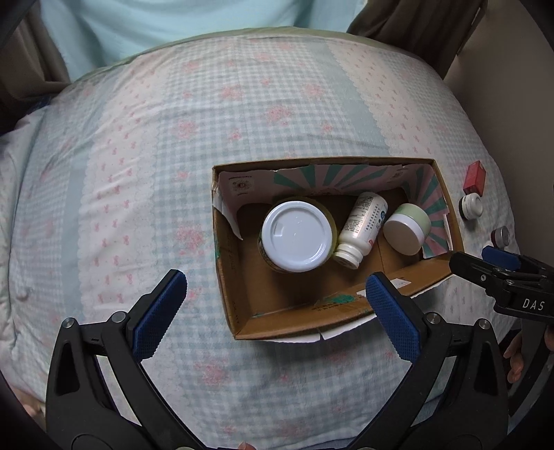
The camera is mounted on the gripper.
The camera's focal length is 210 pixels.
Query: Of point x=393, y=117 and point x=357, y=346, is the latter farther from the camera?
Result: no
Query: Of point x=271, y=305 and point x=318, y=213, is the latter farther from the camera?
Result: no
Query: Guess how far point x=414, y=179 is from the lens.
Result: 11.6 inches
Query: What's the z-distance of point x=148, y=187 from the camera?
Result: 11.6 inches
Query: So how far is point x=318, y=213 from point x=357, y=346?
Result: 8.3 inches
Query: What's the distance between point x=414, y=179 and point x=369, y=233?
Result: 5.4 inches
Query: Can you tell if point x=369, y=233 is more than 5 inches away from the camera?
Result: yes
